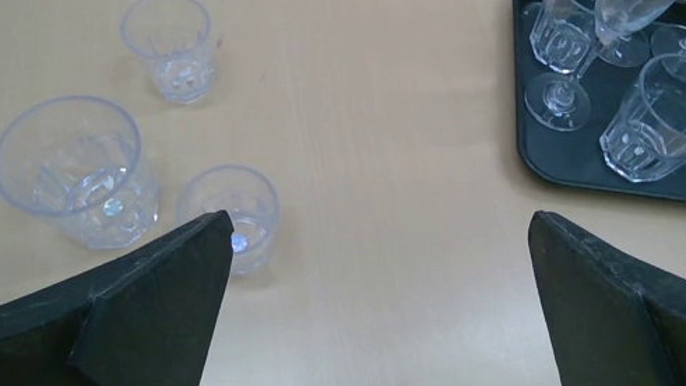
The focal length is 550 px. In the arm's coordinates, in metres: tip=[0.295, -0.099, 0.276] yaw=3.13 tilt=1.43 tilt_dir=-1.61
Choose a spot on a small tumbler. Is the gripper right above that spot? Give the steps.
Small tumbler: at (166, 27)
Going straight down, the gripper lands at: (343, 382)
Offset right in the image ≈ -0.158 m
Offset up in the image ≈ 0.263 m
Image right, in the arm's axes = (cos(yaw), sin(yaw)) = (cos(3.13), sin(3.13)) = (-1.000, 0.012)
Image up, in the arm's axes = (-sin(yaw), cos(yaw)) = (-0.012, -1.000)
Move = offset right · image right + offset up · image up = -0.158 · (-1.000, 0.012) + 0.263 · (-0.012, -1.000) = (0.155, -0.265) m
Goal = tip + move = (0.295, -0.099) + (0.155, -0.265) = (0.450, -0.364) m
Length of the move = √(0.155² + (-0.265)²) = 0.307 m
Lined up (within 0.02 m)? 0.307 ≥ 0.02, so no
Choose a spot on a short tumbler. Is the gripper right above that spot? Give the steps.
Short tumbler: at (70, 167)
Going straight down, the gripper lands at: (343, 382)
Offset right in the image ≈ -0.211 m
Offset up in the image ≈ 0.145 m
Image right, in the arm's axes = (cos(yaw), sin(yaw)) = (cos(3.13), sin(3.13)) = (-1.000, 0.012)
Image up, in the arm's axes = (-sin(yaw), cos(yaw)) = (-0.012, -1.000)
Move = offset right · image right + offset up · image up = -0.211 · (-1.000, 0.012) + 0.145 · (-0.012, -1.000) = (0.209, -0.148) m
Goal = tip + move = (0.295, -0.099) + (0.209, -0.148) = (0.504, -0.247) m
Length of the move = √(0.209² + (-0.148)²) = 0.256 m
Lined up (within 0.02 m)? 0.256 ≥ 0.02, so no
